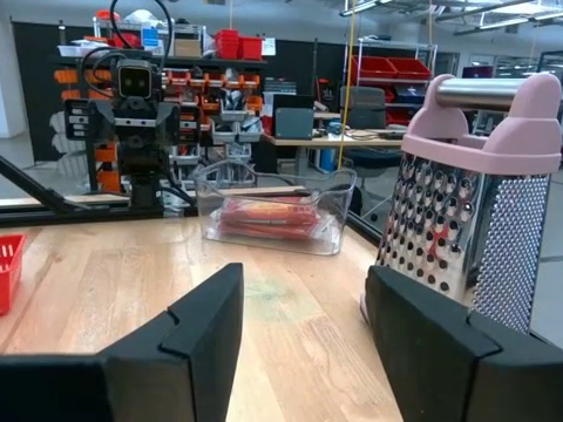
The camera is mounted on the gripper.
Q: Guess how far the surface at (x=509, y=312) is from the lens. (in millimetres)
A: 308 mm.
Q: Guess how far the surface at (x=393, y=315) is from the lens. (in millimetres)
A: 88 mm.
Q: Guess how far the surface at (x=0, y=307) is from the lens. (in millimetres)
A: 393 mm.
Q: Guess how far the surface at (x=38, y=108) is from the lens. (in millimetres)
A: 3554 mm.
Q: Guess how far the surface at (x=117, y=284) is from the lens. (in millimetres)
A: 477 mm.
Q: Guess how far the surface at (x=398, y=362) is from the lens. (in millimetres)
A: 86 mm.
